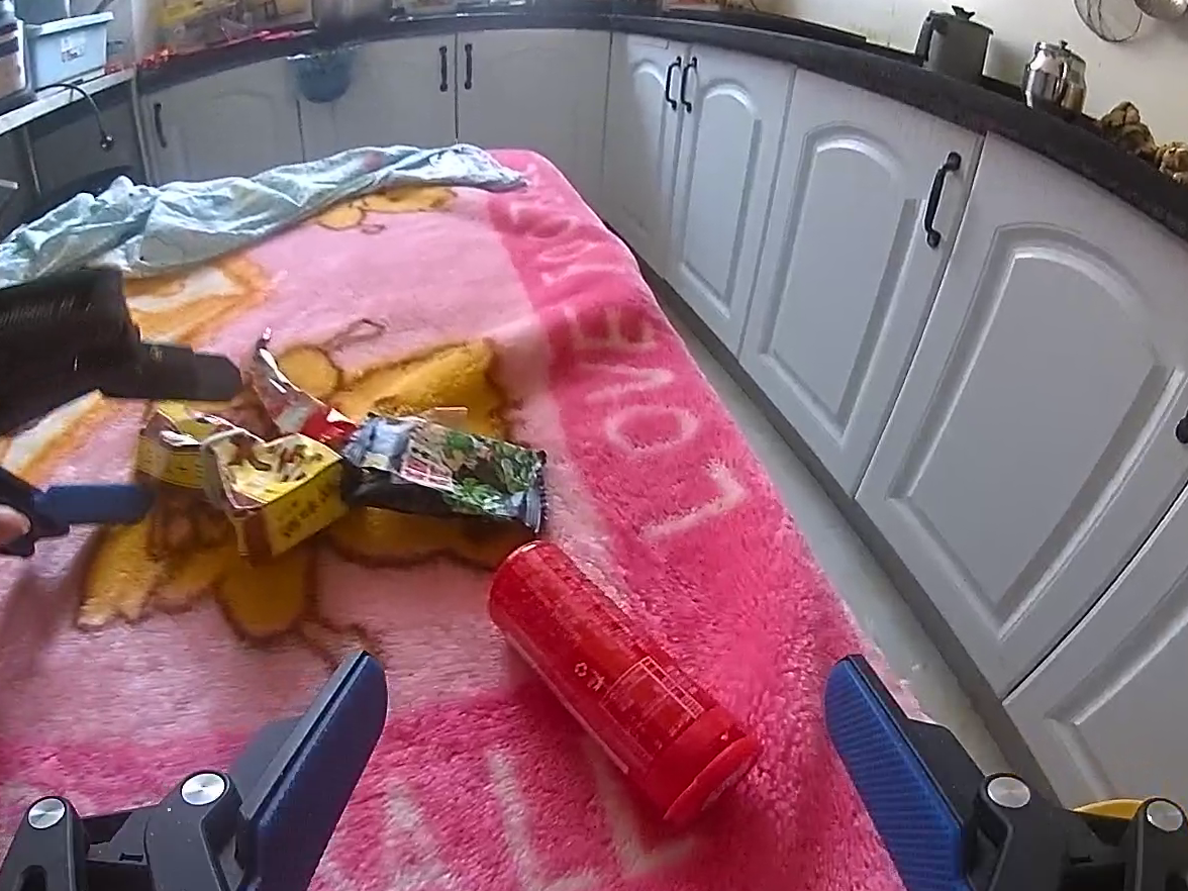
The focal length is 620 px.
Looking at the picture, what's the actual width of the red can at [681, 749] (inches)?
To fit around the red can at [681, 749], the fingers should spread 1.2 in.
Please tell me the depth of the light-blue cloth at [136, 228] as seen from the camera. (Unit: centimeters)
Measured from the camera, the light-blue cloth at [136, 228] is 42.9 cm away.
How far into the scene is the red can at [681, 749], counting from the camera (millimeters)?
The red can at [681, 749] lies at roughly 142 mm from the camera.
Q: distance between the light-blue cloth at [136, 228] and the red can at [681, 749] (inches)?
The Euclidean distance from the light-blue cloth at [136, 228] to the red can at [681, 749] measures 25.2 in.
